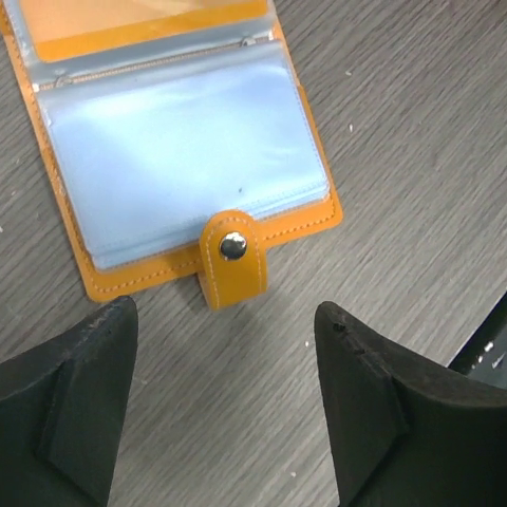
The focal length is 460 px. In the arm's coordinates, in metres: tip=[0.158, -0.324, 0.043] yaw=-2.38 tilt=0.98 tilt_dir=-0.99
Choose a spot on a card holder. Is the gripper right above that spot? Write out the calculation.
Card holder: pixel (187, 168)
Going straight down, the gripper lands at: (216, 310)
Gap right in the image ≈ -0.010 m
Gap up in the image ≈ 0.051 m
Image right, in the arm's axes = (cos(yaw), sin(yaw)) = (cos(-2.38), sin(-2.38)) = (-0.724, -0.690)
Image up, in the arm's axes = (-sin(yaw), cos(yaw)) = (0.690, -0.724)
Move = gap right × image right + gap up × image up = -0.010 × (-0.724, -0.690) + 0.051 × (0.690, -0.724) = (0.042, -0.030) m
Goal = tip + move = (0.158, -0.324) + (0.042, -0.030) = (0.200, -0.354) m
Distance to move = √(0.042² + (-0.030)²) = 0.052 m
Lined up (within 0.02 m)? 0.052 ≥ 0.02, so no
